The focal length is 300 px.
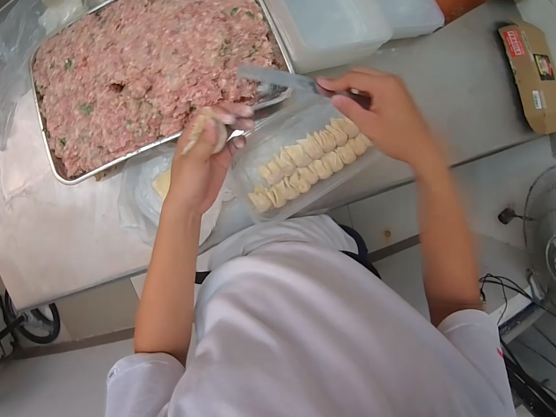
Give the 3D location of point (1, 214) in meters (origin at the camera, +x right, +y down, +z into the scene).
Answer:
(-0.663, -0.001, 0.493)

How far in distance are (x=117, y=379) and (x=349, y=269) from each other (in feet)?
1.110

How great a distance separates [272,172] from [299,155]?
2.38 inches

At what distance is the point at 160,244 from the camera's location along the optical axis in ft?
1.153

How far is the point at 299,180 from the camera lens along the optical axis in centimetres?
55.5

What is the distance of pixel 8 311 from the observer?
1265 mm

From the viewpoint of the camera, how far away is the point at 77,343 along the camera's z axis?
132.8 centimetres

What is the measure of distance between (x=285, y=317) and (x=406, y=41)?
0.623m

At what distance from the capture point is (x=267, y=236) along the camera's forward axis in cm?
49.8

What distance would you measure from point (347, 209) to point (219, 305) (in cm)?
118.9

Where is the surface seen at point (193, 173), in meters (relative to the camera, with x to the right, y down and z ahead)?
(-0.094, -0.040, 0.325)

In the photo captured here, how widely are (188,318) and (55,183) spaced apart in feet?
1.420

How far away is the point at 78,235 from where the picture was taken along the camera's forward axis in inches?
21.38

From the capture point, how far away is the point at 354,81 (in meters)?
0.297

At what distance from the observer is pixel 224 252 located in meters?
0.512

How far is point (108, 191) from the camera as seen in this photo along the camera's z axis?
541 mm

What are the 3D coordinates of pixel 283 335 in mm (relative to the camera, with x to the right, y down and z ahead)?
(8, 126, 279)

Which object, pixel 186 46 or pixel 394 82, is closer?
pixel 394 82

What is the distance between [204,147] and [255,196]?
24.5cm
